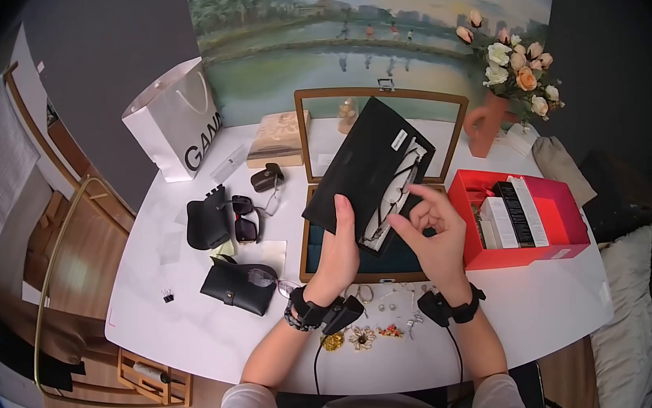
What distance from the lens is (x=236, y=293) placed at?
0.472 m

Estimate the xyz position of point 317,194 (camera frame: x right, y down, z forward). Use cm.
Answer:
(-0.9, -1.0, 27.1)

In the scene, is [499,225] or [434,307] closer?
[434,307]

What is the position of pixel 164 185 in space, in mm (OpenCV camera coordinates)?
(-570, -77, 737)

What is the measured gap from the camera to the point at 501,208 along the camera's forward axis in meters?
0.455

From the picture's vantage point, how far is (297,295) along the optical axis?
30.9cm

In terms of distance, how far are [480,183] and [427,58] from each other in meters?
0.449

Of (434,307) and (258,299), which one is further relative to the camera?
(258,299)

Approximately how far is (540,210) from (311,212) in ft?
1.896

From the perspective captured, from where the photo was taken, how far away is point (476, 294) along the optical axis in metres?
0.290

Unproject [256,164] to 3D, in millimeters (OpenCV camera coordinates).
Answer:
(-215, -122, 735)

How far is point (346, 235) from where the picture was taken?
0.264m

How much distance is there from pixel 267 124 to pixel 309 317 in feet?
2.270

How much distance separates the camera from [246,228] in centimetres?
60.6

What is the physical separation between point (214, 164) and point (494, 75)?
870 millimetres

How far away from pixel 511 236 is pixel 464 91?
559mm

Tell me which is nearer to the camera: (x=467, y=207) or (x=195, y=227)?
(x=467, y=207)

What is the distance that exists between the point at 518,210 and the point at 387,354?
438 mm

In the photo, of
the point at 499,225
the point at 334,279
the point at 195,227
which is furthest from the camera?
the point at 195,227

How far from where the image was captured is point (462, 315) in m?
0.287

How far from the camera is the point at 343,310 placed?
12.04 inches

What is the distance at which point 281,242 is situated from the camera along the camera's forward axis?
1.869 feet

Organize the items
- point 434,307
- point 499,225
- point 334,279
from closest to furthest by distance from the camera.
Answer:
1. point 334,279
2. point 434,307
3. point 499,225
